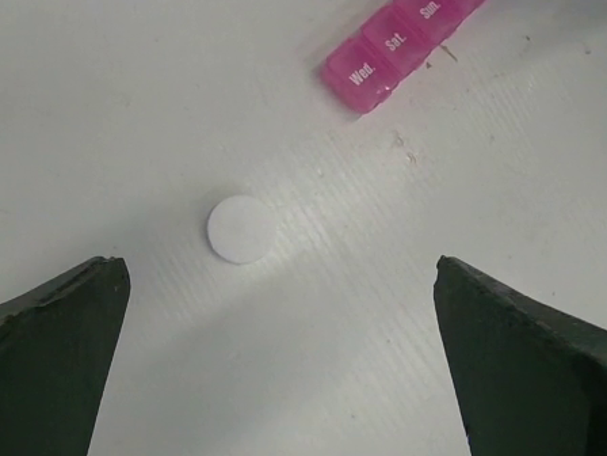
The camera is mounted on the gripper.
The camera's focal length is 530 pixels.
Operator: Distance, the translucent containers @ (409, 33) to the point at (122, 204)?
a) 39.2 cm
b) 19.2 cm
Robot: b)
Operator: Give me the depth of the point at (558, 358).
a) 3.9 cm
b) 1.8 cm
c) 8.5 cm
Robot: c)
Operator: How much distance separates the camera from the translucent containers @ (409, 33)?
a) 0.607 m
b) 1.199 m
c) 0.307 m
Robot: c)
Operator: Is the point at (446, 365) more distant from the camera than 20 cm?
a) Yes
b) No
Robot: a)
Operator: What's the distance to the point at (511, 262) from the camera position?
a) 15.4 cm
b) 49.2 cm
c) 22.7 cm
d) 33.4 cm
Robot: d)
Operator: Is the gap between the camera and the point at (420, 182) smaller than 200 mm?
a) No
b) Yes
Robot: a)
